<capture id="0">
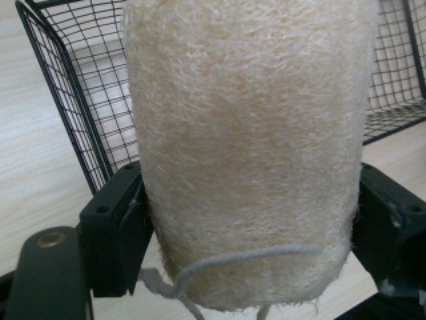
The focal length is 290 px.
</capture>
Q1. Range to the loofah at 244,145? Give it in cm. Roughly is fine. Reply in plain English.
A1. In camera coordinates, the loofah at 244,145 has a depth of 6 cm.

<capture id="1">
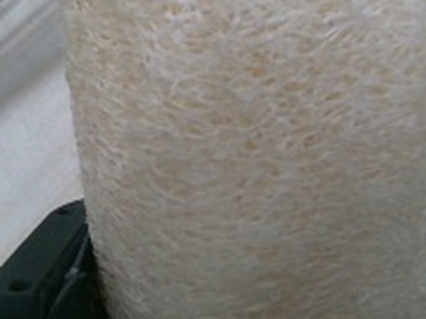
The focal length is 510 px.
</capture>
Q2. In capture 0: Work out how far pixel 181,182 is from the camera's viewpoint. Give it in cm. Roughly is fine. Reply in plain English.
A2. The distance from the camera to pixel 181,182 is 6 cm.

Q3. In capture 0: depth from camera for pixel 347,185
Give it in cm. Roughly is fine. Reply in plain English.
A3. The camera sees pixel 347,185 at a depth of 7 cm.

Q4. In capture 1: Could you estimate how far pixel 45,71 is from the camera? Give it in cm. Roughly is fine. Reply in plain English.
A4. Relative to the camera, pixel 45,71 sits at a depth of 19 cm.

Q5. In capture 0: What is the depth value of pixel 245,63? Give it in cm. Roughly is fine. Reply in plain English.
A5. The z-distance from the camera to pixel 245,63 is 5 cm.

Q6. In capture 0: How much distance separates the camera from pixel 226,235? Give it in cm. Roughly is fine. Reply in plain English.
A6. Pixel 226,235 has a depth from the camera of 6 cm.

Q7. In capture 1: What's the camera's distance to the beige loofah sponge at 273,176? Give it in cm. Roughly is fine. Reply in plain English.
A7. Along the camera's viewing axis, the beige loofah sponge at 273,176 is 6 cm out.

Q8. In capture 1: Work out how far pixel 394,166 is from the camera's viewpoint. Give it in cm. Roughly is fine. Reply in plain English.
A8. The camera is separated from pixel 394,166 by 6 cm.

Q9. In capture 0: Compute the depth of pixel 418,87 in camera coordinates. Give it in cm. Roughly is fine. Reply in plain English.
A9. Pixel 418,87 appears at a camera distance of 34 cm.

